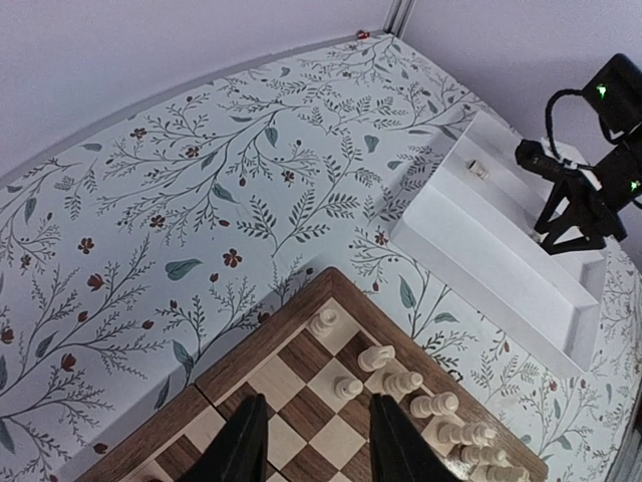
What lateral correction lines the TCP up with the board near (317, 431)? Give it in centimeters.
left: 0.1 cm

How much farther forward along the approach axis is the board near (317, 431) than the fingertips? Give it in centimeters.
roughly 7.1 cm

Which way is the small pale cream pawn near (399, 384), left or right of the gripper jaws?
right

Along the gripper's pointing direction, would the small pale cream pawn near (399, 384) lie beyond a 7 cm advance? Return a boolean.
true

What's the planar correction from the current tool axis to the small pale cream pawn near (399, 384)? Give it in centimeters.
right: 5.9 cm / down: 10.8 cm

